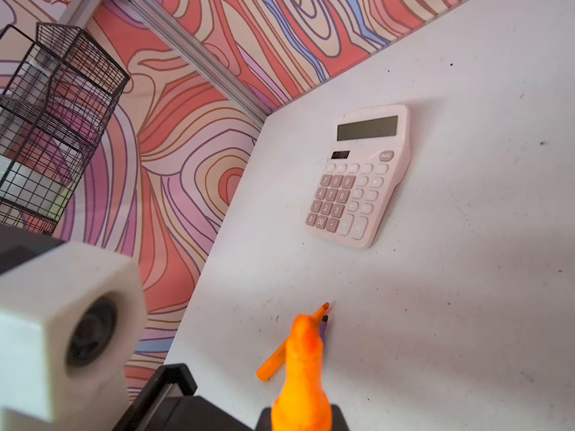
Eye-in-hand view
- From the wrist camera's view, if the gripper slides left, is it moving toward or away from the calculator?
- away from
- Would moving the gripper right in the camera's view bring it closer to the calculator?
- yes
